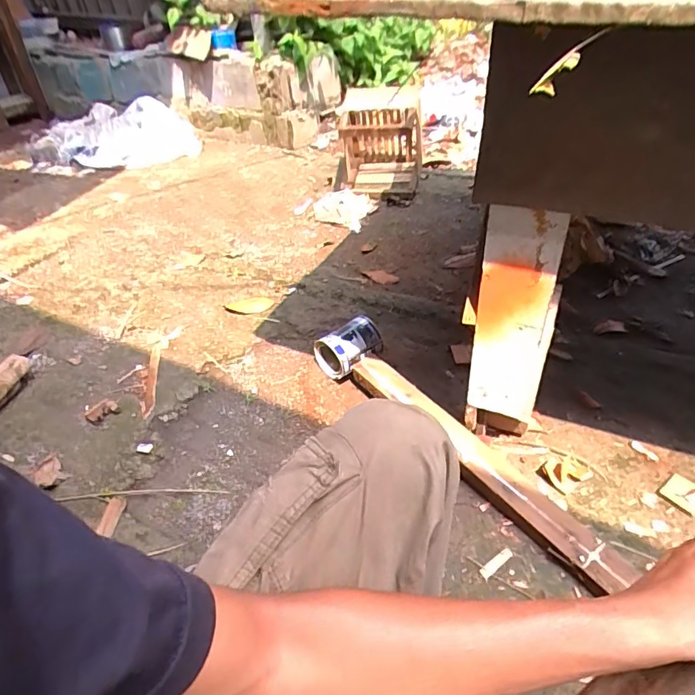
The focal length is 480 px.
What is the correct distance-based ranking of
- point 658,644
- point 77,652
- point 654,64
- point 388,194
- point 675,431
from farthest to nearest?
point 388,194 → point 675,431 → point 654,64 → point 658,644 → point 77,652

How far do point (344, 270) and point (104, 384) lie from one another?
74.2cm

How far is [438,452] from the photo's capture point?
0.37 m

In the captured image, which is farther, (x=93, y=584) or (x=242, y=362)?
(x=242, y=362)

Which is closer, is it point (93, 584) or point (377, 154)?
point (93, 584)

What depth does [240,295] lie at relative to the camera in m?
1.41

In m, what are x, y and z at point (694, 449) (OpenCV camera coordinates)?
(0.666, 0.196, 0.931)

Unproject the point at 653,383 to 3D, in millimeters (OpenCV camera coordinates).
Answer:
(669, 78, 1057)

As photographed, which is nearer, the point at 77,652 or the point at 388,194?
the point at 77,652

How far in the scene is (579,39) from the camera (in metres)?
0.44

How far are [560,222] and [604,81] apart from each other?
0.19 metres

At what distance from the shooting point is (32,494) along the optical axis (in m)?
0.23

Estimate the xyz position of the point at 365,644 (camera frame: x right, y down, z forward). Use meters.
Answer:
(0.011, 0.181, 0.296)

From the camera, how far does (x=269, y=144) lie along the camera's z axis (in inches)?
98.89

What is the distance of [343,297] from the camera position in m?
1.37

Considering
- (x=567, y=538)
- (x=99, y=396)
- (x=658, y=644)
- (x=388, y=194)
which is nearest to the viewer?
(x=658, y=644)

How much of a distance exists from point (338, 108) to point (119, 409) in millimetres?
2073

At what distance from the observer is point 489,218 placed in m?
0.67

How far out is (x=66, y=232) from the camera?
180.3 centimetres

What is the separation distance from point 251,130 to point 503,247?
2.18m

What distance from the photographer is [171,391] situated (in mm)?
1106

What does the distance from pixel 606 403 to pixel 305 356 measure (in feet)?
2.24

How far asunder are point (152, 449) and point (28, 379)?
17.07 inches
